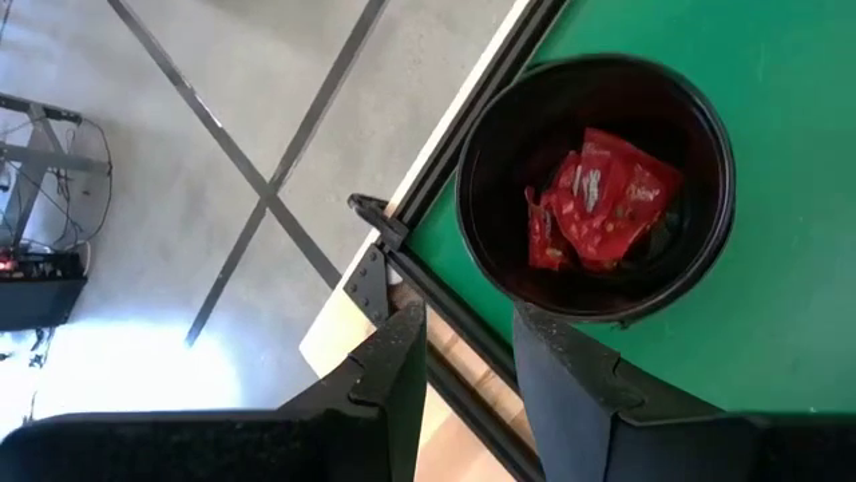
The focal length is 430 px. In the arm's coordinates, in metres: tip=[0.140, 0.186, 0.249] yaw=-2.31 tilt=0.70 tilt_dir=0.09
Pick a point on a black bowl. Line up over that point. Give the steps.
Black bowl: at (696, 255)
Spot straight below the gripper: (598, 304)
Error right in the picture ≈ 0.049 m
Error up in the picture ≈ 0.025 m
Picture right, in the arm's axes = (cos(yaw), sin(yaw)) = (cos(-2.31), sin(-2.31)) = (-0.674, -0.739)
Picture up, in the arm's axes = (-sin(yaw), cos(yaw)) = (0.739, -0.674)
Move = error right × picture right + error up × picture up = 0.049 × (-0.674, -0.739) + 0.025 × (0.739, -0.674) = (-0.015, -0.053) m
Goal = tip + move = (0.140, 0.186) + (-0.015, -0.053) = (0.125, 0.133) m
Distance to move = √((-0.015)² + (-0.053)²) = 0.055 m
Lined up before the move (within 0.02 m)? 0.055 ≥ 0.02, so no
